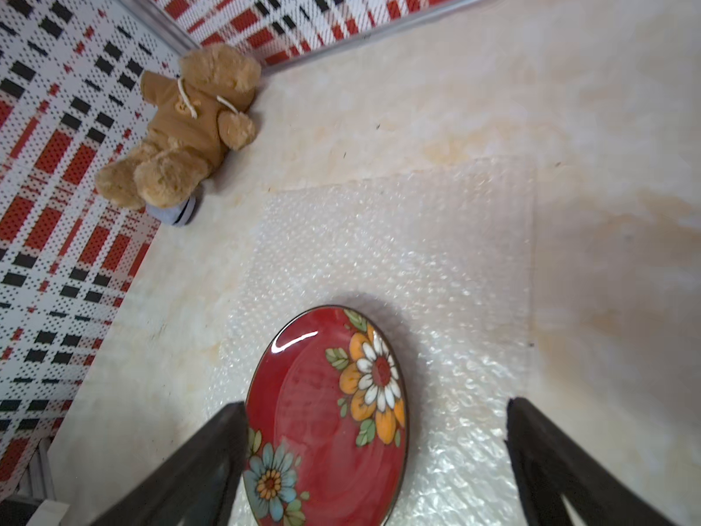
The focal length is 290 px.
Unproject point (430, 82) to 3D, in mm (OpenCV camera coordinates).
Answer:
(87, -179, 306)

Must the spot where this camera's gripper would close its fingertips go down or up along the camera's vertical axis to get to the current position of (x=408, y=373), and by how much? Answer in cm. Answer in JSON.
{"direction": "down", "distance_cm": 2.5}

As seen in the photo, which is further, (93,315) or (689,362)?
(93,315)

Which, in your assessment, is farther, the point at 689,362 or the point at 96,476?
the point at 96,476

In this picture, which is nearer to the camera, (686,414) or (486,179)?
(686,414)

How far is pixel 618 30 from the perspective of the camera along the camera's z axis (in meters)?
0.207

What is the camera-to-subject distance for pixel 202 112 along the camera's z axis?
48.8 centimetres

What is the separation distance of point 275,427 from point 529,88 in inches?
13.52

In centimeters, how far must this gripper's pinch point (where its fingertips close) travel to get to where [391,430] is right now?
11.8

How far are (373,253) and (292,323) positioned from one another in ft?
0.316

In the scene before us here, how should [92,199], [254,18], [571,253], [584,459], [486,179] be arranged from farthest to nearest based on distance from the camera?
[92,199] → [254,18] → [486,179] → [571,253] → [584,459]

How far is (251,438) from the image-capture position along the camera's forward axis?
0.860 feet

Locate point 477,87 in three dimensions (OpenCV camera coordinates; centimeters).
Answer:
(12.0, -15.3, 26.7)

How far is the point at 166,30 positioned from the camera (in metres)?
0.595

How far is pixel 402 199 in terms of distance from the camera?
0.272 metres

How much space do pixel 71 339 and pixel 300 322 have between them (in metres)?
0.571

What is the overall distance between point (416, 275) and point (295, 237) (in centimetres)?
16.4

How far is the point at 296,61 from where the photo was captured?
0.531 metres

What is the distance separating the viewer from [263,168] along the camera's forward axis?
1.484 feet

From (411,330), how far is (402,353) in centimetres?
1.8

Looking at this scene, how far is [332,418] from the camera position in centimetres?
23.3

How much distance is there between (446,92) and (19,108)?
65.2 cm

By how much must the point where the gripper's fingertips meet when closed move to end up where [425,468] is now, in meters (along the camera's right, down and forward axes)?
(0.041, 0.073, 0.091)

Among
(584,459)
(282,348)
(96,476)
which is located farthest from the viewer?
(96,476)

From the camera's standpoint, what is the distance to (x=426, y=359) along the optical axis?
210 millimetres

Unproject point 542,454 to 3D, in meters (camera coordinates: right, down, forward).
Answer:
(0.050, 0.047, 0.074)

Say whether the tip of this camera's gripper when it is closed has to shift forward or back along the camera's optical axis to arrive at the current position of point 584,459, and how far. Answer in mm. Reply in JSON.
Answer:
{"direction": "back", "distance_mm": 29}
